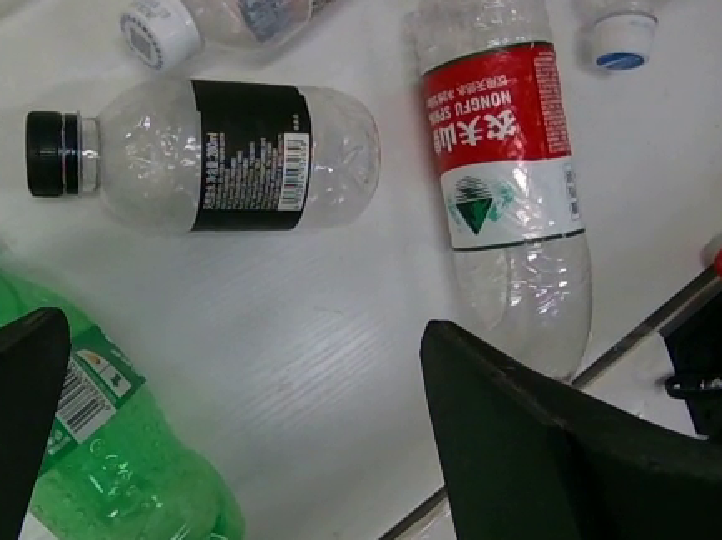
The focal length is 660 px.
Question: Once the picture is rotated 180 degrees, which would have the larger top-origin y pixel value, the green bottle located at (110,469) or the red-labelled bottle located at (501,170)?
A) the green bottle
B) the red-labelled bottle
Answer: B

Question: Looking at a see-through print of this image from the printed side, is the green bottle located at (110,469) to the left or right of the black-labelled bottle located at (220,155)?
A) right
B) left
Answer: B

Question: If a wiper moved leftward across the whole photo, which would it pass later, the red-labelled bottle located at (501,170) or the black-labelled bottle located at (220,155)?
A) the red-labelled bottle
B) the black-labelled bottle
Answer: B

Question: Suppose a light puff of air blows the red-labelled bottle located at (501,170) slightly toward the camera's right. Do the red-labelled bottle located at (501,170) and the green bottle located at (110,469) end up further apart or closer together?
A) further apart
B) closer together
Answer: A

